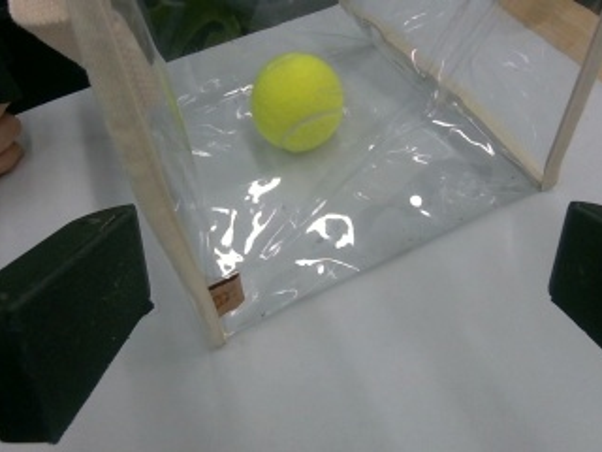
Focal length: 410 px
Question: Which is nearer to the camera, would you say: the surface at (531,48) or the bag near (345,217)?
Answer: The bag near (345,217).

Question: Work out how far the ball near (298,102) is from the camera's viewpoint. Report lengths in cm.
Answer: 26.9 cm.

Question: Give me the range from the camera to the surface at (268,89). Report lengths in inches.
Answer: 10.8 in.

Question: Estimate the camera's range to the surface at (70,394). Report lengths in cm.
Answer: 6.6 cm.

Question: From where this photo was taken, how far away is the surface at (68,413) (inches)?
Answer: 2.6 in.

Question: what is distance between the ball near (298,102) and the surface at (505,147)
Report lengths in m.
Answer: 0.155 m.

